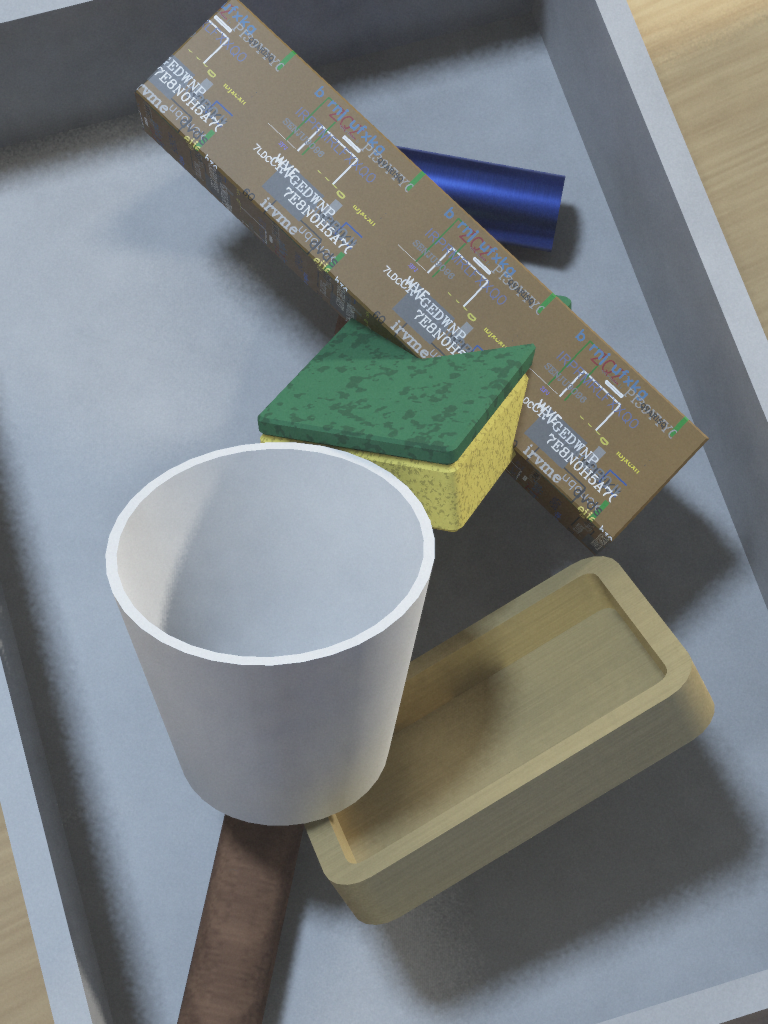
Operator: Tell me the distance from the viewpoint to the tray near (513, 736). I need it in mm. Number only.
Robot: 600
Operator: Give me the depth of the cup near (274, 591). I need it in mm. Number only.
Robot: 609
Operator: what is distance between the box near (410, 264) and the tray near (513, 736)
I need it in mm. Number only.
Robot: 147
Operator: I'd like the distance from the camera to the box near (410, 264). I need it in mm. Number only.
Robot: 620
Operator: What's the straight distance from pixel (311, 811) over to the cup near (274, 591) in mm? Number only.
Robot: 70
